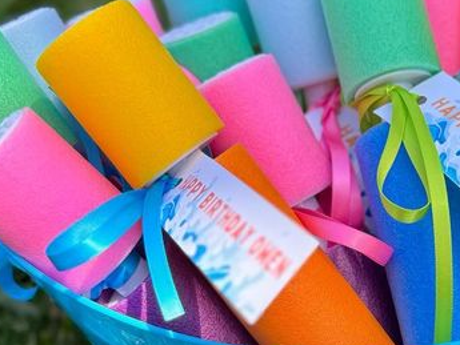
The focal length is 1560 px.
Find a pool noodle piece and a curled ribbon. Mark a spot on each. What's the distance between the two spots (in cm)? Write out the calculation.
Pool noodle piece: at (419, 251), depth ≈ 74.9 cm
Curled ribbon: at (432, 187), depth ≈ 72.8 cm
Offset across the image ≈ 3.1 cm
Depth offset = 74.9 − 72.8 = 2.1 cm
Straight-line distance = √(offset across the image² + depth offset²) = √(3.1² + 2.1²) = 3.7 cm
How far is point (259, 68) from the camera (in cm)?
77.6
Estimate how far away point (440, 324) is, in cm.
72.6
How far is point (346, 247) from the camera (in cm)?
77.9
